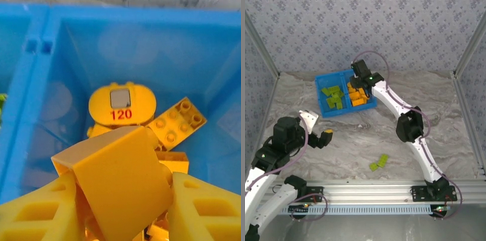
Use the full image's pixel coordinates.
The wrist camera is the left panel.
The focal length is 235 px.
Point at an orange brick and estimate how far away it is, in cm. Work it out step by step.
Location: (116, 185)
Edge pixels: (88, 201), (156, 156)
Size in pixels = √((156 - 88)² + (201 - 156)²) = 82 px
Actual size ≈ 2.8 cm
Distance = focal length · actual size / size in pixels = 235 · 2.8 / 82 = 8.0 cm
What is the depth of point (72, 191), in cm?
7.6
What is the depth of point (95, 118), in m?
0.215
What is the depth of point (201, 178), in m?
0.217
